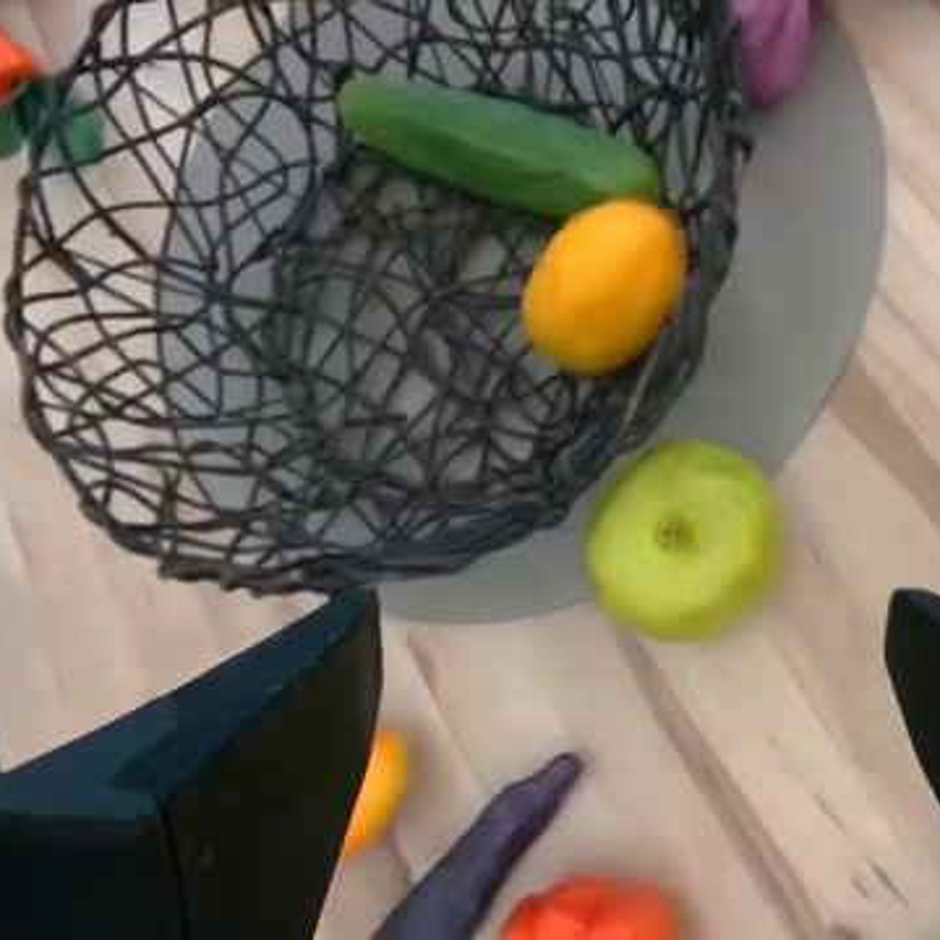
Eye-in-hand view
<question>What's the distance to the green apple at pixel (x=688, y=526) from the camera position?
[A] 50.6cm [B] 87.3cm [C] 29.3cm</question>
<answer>C</answer>
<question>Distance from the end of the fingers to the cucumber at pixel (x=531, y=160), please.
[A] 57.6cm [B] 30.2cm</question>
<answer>B</answer>
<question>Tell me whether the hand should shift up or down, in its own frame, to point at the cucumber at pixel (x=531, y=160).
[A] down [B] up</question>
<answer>B</answer>
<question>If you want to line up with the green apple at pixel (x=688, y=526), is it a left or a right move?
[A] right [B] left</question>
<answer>A</answer>
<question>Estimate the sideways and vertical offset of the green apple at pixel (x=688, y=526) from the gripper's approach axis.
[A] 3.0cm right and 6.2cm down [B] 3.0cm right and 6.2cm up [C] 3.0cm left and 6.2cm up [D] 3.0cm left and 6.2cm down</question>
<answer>A</answer>
